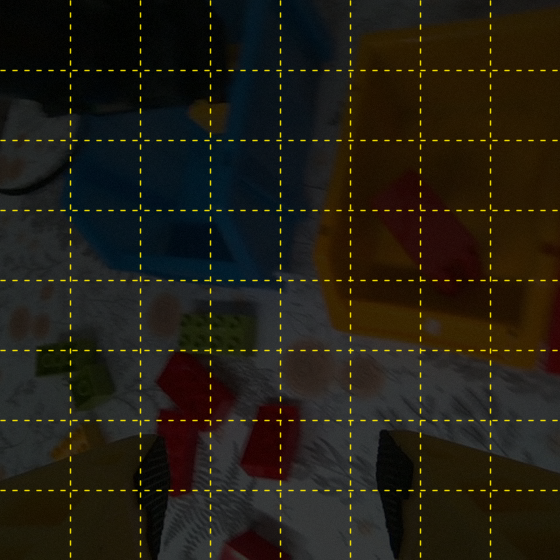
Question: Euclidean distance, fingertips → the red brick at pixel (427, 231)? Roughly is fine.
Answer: 18cm

